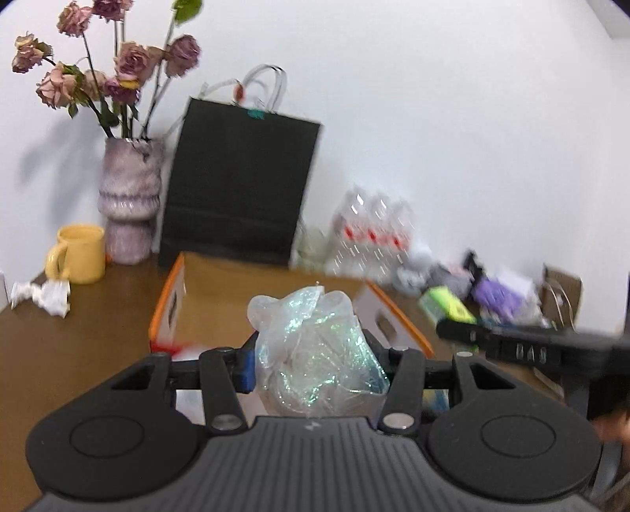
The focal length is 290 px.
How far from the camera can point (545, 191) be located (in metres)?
0.829

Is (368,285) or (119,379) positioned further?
(368,285)

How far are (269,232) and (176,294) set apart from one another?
0.727ft

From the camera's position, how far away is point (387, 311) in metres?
0.459

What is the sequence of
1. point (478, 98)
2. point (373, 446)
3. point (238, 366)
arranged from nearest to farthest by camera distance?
point (373, 446) → point (238, 366) → point (478, 98)

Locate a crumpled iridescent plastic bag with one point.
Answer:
(319, 351)

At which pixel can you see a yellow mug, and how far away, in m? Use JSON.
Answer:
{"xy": [79, 254], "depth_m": 0.369}

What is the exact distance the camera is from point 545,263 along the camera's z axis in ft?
3.185

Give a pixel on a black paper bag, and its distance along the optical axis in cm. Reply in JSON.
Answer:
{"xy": [240, 185], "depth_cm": 50.3}

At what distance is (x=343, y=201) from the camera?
2.229 ft

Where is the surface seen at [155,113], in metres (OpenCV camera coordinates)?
(-0.336, -0.318, 0.499)

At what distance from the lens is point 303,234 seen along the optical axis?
66.1 centimetres

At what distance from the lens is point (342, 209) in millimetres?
671

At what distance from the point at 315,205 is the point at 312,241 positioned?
0.084m

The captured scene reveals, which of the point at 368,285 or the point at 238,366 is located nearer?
the point at 238,366

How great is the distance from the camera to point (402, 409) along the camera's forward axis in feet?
0.211

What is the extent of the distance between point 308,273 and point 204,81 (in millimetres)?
455

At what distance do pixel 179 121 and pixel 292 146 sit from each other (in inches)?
10.01

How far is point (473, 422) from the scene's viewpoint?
0.054 meters

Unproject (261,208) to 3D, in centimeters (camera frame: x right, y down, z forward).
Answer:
(-9.6, -10.0, 52.4)
